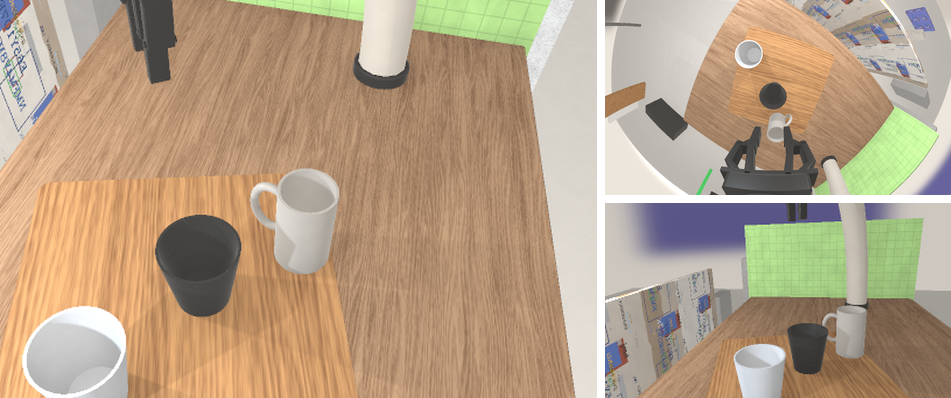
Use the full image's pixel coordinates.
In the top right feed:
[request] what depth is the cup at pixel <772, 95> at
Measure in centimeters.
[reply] Maybe 47.9 cm.
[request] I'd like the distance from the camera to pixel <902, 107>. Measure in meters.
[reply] I'd say 0.986 m.
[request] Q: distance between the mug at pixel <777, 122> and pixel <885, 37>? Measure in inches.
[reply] They're about 24.4 in apart.
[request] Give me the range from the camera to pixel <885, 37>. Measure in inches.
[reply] The camera is 15.0 in from pixel <885, 37>.
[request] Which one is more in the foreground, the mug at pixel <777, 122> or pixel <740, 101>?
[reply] The mug at pixel <777, 122>, it seems.
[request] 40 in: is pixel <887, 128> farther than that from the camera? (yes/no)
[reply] no
